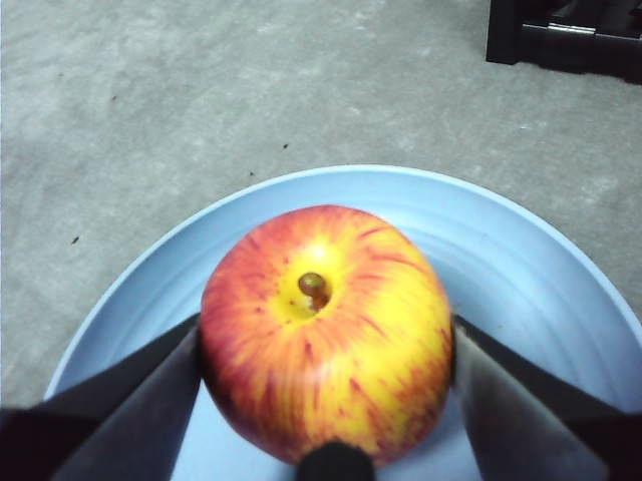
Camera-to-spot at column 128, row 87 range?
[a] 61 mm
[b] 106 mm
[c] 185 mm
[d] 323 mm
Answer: [d]
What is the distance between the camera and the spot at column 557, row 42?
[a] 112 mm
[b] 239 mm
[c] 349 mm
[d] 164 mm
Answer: [b]
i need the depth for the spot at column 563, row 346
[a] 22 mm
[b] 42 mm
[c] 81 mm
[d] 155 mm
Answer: [d]
